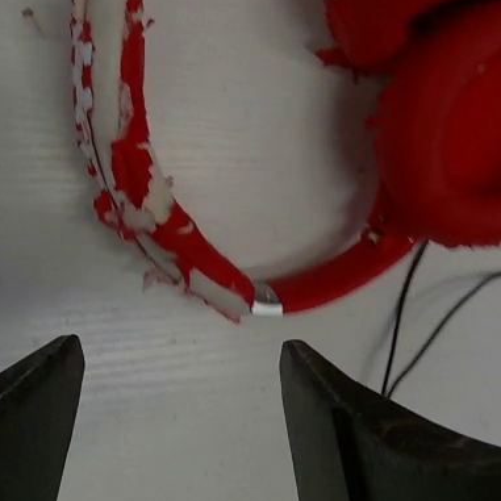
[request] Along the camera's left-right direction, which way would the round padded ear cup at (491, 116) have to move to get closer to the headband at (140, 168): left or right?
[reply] Left
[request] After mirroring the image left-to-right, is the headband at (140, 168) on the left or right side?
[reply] Right
